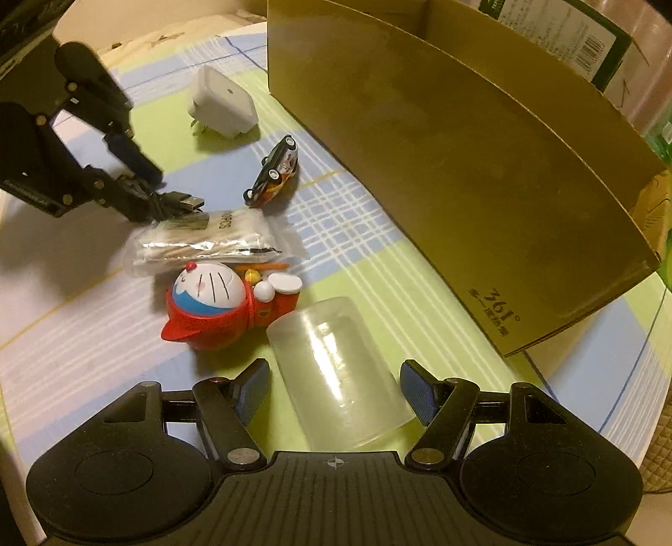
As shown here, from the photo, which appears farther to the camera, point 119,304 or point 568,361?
point 568,361

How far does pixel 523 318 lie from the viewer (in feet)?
0.503

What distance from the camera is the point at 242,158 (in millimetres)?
232

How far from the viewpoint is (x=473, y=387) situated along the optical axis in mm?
89

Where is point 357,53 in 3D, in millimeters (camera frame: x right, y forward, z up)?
(13, 150, 144)

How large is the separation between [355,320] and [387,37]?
15.2 cm

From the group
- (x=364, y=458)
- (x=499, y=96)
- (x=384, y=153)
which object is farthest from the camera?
(x=384, y=153)

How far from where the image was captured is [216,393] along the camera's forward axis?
0.085 m

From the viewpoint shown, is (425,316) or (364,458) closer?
(364,458)

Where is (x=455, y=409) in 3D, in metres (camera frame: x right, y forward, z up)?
(0.032, 0.076, -0.032)

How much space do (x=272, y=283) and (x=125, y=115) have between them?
17.1 centimetres

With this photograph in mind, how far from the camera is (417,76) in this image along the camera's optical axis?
0.422ft

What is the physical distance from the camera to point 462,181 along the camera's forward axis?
0.478 feet

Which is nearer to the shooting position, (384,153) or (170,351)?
(170,351)

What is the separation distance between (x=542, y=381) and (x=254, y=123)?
0.300 meters

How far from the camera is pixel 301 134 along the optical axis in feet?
0.832

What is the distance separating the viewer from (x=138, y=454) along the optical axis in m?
0.050

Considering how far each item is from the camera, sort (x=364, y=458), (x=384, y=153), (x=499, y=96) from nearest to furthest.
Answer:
(x=364, y=458) < (x=499, y=96) < (x=384, y=153)

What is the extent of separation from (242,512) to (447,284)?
19.1 centimetres

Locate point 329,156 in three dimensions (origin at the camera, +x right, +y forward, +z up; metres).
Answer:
(-0.005, 0.243, 0.111)

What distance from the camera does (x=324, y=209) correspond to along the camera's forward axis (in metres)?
0.218

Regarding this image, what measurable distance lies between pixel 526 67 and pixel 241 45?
37.6 cm

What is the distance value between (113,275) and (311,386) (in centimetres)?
15.2
